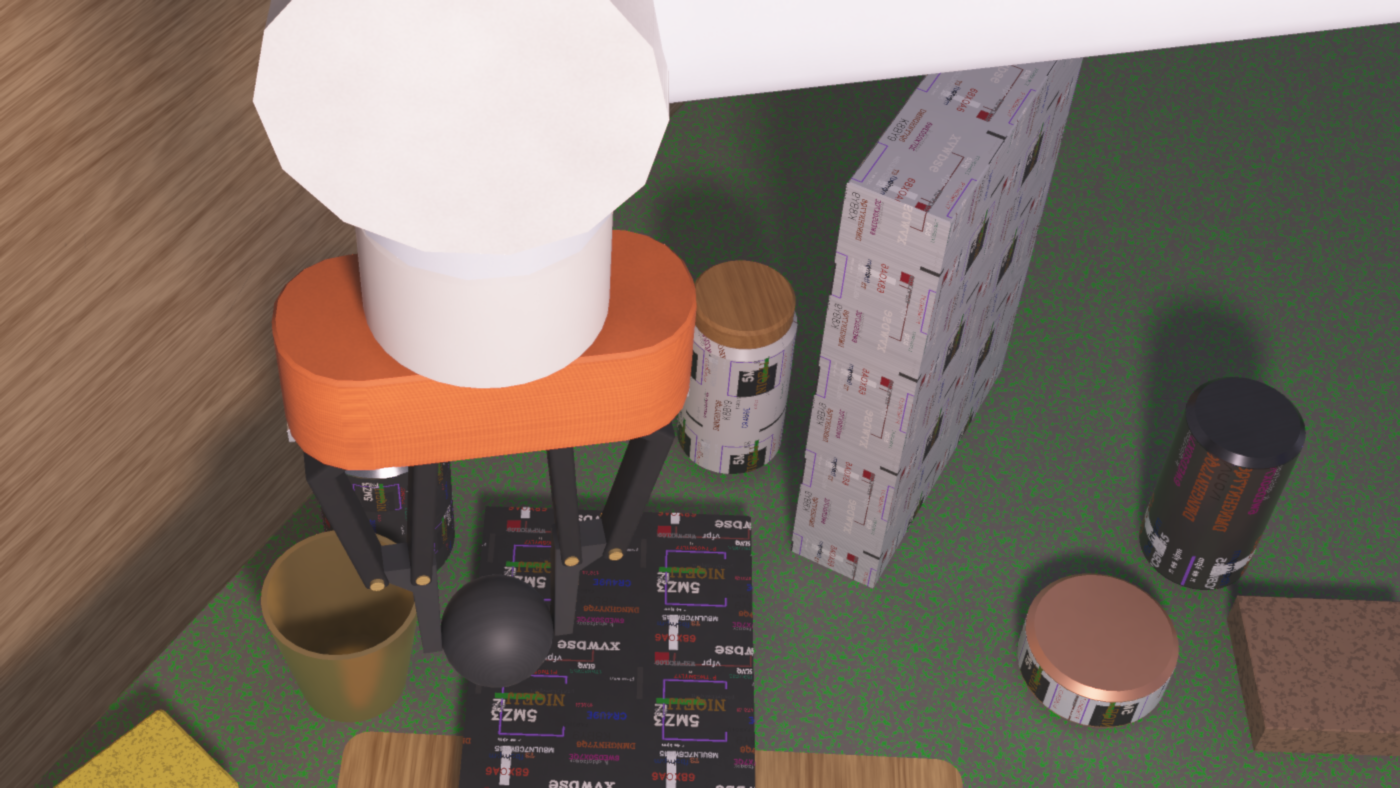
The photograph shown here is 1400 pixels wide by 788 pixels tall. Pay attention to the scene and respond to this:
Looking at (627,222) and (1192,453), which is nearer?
(1192,453)

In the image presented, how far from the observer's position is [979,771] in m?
1.049

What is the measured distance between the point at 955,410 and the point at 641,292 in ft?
1.961

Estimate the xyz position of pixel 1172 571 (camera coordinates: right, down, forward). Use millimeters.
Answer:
(276, 104, 1128)

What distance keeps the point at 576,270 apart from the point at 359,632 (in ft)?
1.998

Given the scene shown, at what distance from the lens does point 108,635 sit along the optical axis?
1327mm

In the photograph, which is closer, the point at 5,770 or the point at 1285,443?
the point at 1285,443

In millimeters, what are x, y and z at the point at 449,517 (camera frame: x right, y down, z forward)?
(-142, 70, 1096)

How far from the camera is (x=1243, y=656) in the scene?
1090 millimetres

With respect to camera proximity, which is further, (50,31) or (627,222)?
(627,222)

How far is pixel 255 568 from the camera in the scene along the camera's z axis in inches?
43.67

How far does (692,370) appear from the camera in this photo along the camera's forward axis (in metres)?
1.116

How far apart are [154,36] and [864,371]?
446mm

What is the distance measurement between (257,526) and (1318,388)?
0.764 metres

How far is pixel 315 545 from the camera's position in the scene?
1.029m

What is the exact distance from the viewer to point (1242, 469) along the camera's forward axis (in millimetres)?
1047

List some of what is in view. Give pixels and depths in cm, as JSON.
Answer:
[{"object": "jar", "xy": [738, 367], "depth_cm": 109.3}, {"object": "box", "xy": [924, 300], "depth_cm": 94.3}]

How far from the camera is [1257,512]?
3.540 feet
